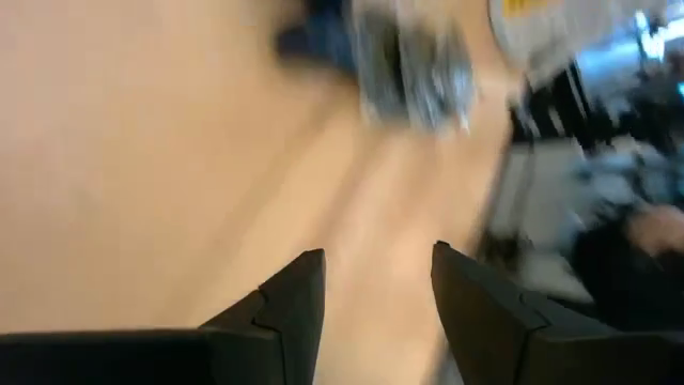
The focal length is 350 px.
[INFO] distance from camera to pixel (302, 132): 23.2 centimetres.
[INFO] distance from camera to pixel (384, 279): 27.4 centimetres.
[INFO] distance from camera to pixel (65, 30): 15.0 centimetres.
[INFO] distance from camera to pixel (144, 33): 17.1 centimetres.
